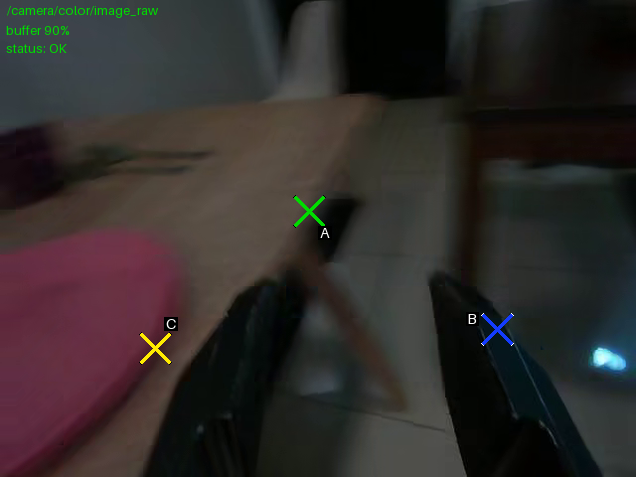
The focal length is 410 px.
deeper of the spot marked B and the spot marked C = The spot marked C.
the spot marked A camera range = 14.4 inches.
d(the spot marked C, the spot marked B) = 8.9 inches.
